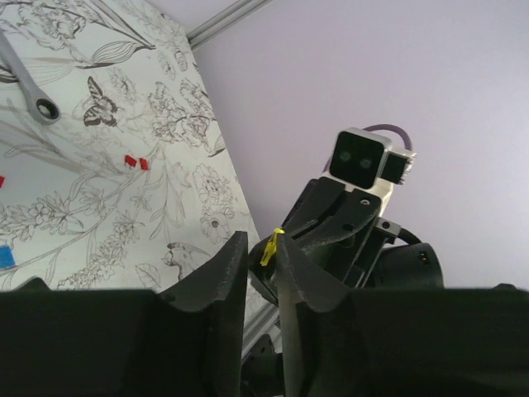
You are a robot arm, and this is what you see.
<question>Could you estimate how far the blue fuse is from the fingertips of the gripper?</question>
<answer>28 cm.</answer>
